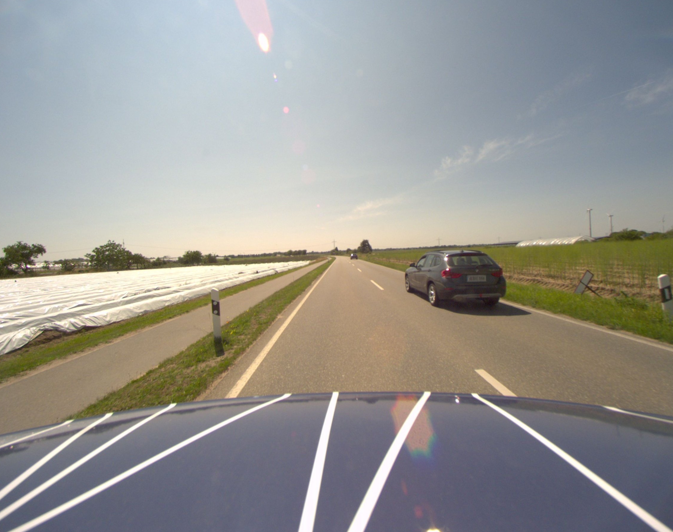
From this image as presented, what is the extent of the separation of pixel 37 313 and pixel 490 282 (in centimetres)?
1693

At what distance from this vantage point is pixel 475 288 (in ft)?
17.0

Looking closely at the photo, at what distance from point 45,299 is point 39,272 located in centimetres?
5939

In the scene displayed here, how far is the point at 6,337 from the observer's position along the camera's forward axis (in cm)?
838

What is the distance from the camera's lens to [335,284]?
1498 cm

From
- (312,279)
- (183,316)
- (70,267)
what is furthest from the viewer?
(70,267)

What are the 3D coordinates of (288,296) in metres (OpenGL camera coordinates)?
(-2.04, -1.28, -11.54)

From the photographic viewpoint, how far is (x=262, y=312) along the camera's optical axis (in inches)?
331

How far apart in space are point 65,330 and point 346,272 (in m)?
17.9

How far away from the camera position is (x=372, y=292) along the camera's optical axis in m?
11.5

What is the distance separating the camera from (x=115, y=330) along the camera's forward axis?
28.8 feet

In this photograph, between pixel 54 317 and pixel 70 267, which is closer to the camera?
pixel 54 317

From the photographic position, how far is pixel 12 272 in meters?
53.8

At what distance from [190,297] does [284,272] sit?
1710 cm

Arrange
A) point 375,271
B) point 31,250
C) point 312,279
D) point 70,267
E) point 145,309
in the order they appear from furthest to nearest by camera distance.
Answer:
point 70,267
point 31,250
point 375,271
point 312,279
point 145,309

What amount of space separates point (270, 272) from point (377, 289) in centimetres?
2129

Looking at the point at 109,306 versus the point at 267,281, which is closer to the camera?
the point at 109,306

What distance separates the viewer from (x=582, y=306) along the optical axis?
7.53 meters

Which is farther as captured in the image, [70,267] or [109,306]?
[70,267]

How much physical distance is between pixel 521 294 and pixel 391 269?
20.6m

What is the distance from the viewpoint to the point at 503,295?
16.2ft

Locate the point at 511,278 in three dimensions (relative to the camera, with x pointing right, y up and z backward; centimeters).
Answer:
(329, -23, -511)

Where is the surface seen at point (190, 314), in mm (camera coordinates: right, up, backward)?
(-5511, -1811, -10281)
